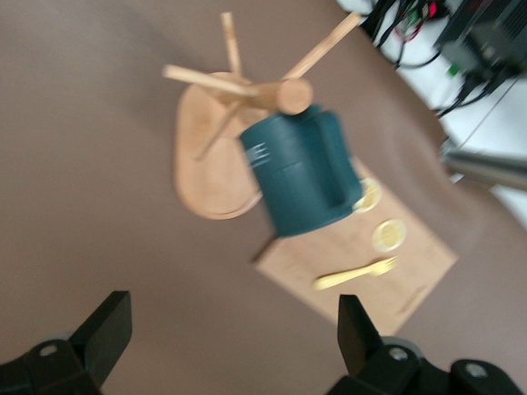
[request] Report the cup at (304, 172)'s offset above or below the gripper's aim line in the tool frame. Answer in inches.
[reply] 2.3 up
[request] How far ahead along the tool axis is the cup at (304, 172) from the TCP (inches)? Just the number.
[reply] 4.4
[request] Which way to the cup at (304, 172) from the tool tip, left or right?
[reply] right
